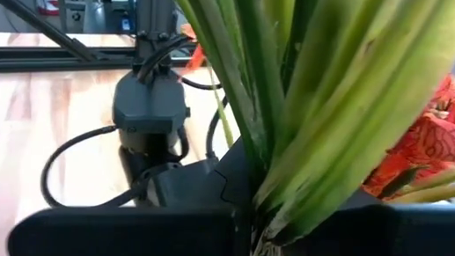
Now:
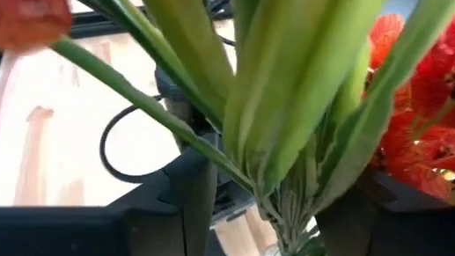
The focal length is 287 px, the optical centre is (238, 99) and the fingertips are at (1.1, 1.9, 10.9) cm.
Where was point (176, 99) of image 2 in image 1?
[130, 130]
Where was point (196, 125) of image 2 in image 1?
[151, 158]
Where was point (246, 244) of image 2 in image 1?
out of view
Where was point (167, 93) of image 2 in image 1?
[122, 124]
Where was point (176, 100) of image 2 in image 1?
[130, 131]
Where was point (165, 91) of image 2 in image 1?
[120, 122]
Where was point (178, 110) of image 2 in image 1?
[131, 141]
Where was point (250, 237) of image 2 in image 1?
out of view
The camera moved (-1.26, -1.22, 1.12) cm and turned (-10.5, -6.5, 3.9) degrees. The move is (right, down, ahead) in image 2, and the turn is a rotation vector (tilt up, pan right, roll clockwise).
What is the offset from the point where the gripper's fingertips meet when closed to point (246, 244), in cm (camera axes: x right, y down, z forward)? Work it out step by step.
Same point in image 1: out of view, so can't triangulate
Depth by eye ≈ 32.3 cm
Right of the camera ≈ 0.9 cm
Down from the camera ≈ 16.5 cm
Offset = (right, down, depth) − fingertips = (0.9, 16.5, 32.3) − (1.1, 1.9, 10.9) = (-0.2, 14.6, 21.4) cm
Would the fingertips close on that exact spot? no
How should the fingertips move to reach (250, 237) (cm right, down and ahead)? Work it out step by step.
Same point in image 1: out of view, so can't triangulate
Depth by eye ≈ 32.8 cm
Right of the camera ≈ 1.3 cm
Down from the camera ≈ 16.0 cm
Offset = (right, down, depth) − fingertips = (1.3, 16.0, 32.8) − (1.1, 1.9, 10.9) = (0.2, 14.1, 21.9) cm
Would the fingertips close on that exact spot? no
